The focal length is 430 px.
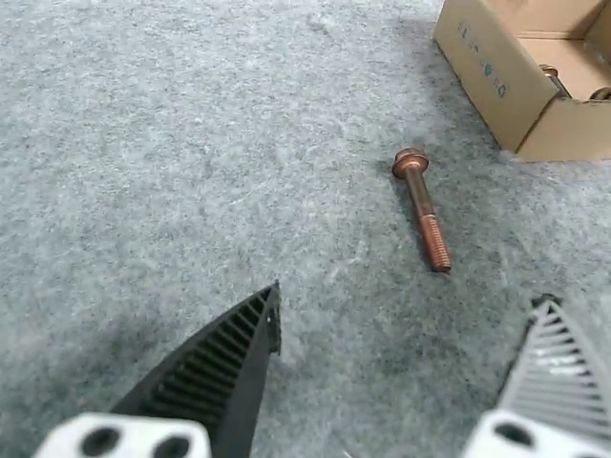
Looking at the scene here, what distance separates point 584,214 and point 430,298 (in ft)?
0.40

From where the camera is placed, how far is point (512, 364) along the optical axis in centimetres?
19.2

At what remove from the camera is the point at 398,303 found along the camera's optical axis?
0.669 ft

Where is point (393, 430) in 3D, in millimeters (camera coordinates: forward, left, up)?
(169, -35, -79)

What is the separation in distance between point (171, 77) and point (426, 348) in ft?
0.77

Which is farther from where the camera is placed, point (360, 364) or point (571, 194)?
point (571, 194)

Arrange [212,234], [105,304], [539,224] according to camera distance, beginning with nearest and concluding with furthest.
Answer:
[105,304]
[212,234]
[539,224]

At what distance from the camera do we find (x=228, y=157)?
250mm

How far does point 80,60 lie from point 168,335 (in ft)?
0.70

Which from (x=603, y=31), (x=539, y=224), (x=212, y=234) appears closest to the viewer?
(x=212, y=234)

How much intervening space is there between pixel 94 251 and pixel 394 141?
185 millimetres

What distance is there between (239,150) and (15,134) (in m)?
0.12

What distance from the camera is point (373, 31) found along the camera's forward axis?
359 millimetres

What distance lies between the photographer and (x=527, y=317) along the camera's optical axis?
0.21m

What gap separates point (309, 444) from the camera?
163mm

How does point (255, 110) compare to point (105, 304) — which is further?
point (255, 110)

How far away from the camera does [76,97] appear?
0.876ft

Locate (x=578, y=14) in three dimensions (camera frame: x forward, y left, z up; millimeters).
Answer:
(389, -247, 194)

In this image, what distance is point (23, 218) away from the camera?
0.21 metres

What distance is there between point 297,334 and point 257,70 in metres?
0.20

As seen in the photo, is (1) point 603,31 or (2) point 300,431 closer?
(2) point 300,431

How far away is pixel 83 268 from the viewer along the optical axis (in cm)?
19.5

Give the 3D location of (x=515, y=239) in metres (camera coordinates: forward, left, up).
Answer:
(0.237, -0.115, -0.006)
